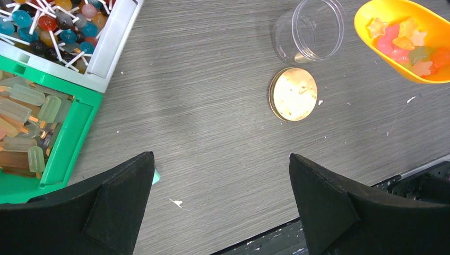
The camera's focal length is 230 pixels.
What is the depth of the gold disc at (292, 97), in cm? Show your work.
True span ≈ 8.1 cm
Opposite edges: (292, 68), (292, 120)
Span in pixels = 120 − 68 = 52 px
Distance = focal length × true span ÷ span in pixels = 230 × 8.1 ÷ 52 = 35.8 cm
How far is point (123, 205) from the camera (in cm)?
10.4
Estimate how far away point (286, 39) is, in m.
0.350
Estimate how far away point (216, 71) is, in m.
0.320
